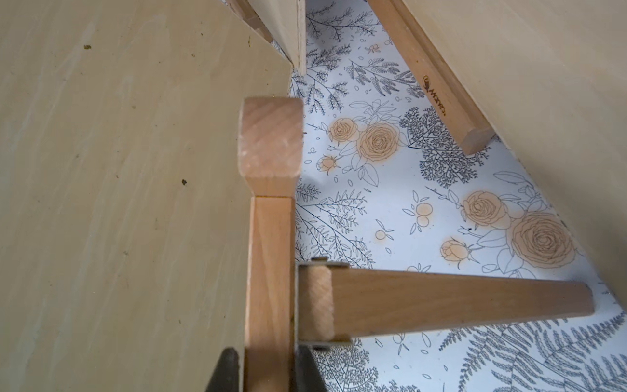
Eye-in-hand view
Prompt: How far into the scene is the surface at (51, 205), counting from the camera? (in centimeters) Digits only.
Response: 15.1

Prompt: The surface at (304, 317) or the surface at (612, 207), which one's closer?
Response: surface at (304, 317)

Prompt: Would the surface at (82, 108) be farther from the viewpoint than the surface at (292, 363)? Reply YES or NO.
Response: YES.

